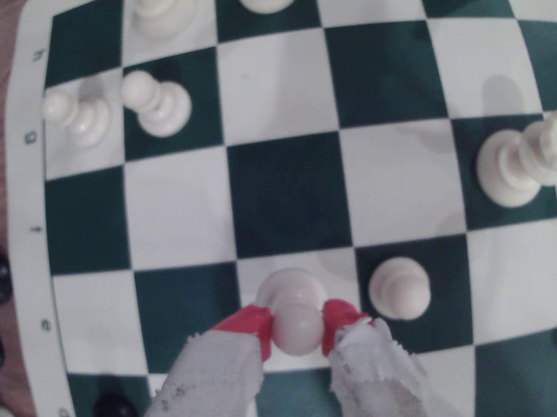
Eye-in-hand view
### Depth to the spot at (324, 124), please. I need it in mm. Leave out the unit.
154

### how about the spot at (238, 286), is it farther than 200 mm from the camera
(Y/N)
N

### At which pixel can you see the chess mat, and how far away, in mm?
(25, 192), 168 mm

